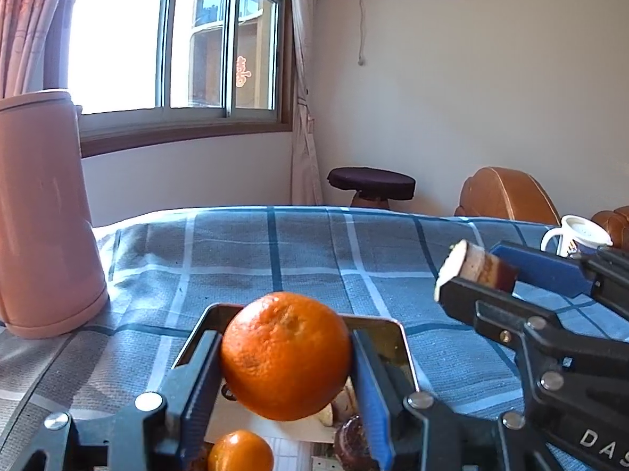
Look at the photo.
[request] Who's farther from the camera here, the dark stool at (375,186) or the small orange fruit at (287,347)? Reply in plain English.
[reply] Of the two, the dark stool at (375,186) and the small orange fruit at (287,347), the farther is the dark stool.
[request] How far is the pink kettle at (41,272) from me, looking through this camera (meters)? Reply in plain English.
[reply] The z-distance from the camera to the pink kettle at (41,272) is 0.241 m.
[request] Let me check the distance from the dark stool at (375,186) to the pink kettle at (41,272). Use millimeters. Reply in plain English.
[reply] In the real scene, the dark stool at (375,186) and the pink kettle at (41,272) are separated by 1951 mm, point to point.
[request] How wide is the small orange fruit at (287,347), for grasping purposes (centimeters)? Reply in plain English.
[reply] For the small orange fruit at (287,347), the width is 4.4 cm.
